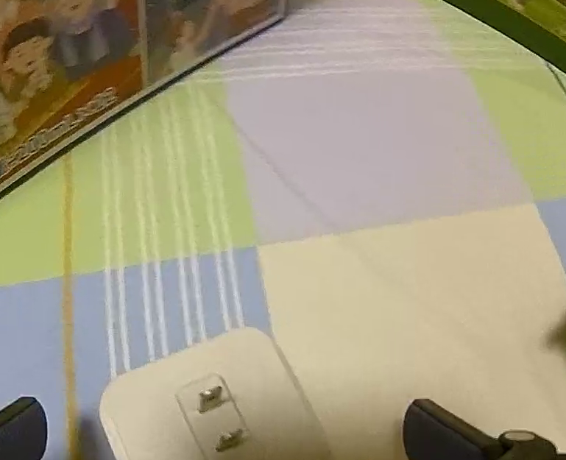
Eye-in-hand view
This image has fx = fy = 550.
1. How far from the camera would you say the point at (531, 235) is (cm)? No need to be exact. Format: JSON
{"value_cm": 25}
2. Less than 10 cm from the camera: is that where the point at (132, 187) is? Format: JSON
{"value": false}
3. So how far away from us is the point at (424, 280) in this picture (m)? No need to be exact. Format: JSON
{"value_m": 0.22}
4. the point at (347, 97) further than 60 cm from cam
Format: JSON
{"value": false}
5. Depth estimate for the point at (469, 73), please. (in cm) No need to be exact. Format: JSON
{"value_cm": 31}
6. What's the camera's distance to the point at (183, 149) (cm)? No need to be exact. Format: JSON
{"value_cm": 24}
